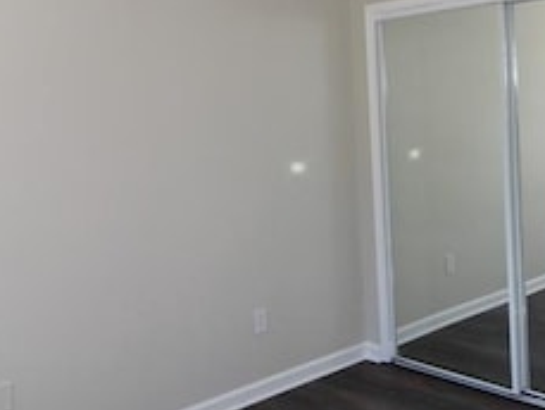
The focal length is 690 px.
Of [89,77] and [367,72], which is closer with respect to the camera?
[89,77]

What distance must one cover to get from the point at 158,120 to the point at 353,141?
1260 mm

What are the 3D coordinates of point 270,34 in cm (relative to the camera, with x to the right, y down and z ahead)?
(0, -95, 387)

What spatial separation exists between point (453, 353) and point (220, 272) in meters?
1.39

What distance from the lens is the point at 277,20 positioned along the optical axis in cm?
388

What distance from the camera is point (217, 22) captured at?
367cm

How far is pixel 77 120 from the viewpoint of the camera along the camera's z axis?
3344mm

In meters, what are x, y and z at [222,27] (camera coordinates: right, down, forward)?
(-0.24, -0.94, 3.69)

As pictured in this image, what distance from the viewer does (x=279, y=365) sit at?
4.06 meters

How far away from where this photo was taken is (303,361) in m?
4.15

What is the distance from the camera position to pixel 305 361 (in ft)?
13.6

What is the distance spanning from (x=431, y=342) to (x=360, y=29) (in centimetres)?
191

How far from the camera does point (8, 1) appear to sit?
3151mm

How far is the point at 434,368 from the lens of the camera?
13.2ft

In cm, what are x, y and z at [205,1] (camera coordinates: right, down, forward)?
(-32, -105, 362)

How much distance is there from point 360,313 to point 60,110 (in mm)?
2123

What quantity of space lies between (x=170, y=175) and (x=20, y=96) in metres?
0.75

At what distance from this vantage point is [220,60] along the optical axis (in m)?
3.70

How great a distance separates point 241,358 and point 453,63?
195 centimetres

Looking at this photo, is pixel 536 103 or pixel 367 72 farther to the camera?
pixel 367 72
